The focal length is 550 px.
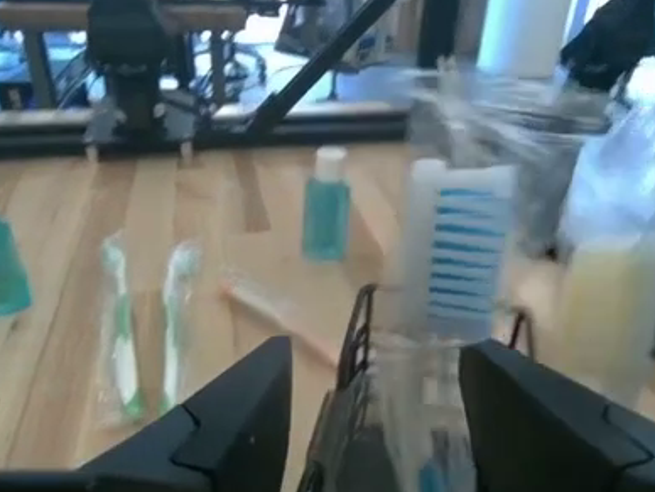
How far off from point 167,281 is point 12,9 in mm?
1728

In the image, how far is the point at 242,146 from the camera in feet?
2.237

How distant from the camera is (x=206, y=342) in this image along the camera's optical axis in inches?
14.30

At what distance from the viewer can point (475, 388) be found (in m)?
0.097

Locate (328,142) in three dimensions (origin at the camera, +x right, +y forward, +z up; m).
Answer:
(0.001, 0.701, 0.131)

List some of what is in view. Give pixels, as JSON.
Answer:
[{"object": "wrapped blue toothbrush", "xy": [456, 257]}]

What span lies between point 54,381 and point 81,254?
0.504 ft

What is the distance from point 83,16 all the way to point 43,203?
1.465m

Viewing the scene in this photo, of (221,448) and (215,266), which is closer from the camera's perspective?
(221,448)

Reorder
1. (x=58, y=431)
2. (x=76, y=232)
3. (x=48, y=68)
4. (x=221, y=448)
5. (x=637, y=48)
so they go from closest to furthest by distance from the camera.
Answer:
1. (x=221, y=448)
2. (x=58, y=431)
3. (x=76, y=232)
4. (x=637, y=48)
5. (x=48, y=68)

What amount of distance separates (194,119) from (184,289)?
0.339m

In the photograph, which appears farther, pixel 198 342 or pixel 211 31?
pixel 211 31

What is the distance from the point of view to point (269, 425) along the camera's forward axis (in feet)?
0.261

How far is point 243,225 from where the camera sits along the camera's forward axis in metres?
0.509

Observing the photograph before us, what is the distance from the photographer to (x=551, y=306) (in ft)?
1.352

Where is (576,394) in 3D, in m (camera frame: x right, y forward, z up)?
(0.035, 0.077, -0.021)

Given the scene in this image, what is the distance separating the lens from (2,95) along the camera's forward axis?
234.5 centimetres

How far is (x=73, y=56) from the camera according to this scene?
8.239ft
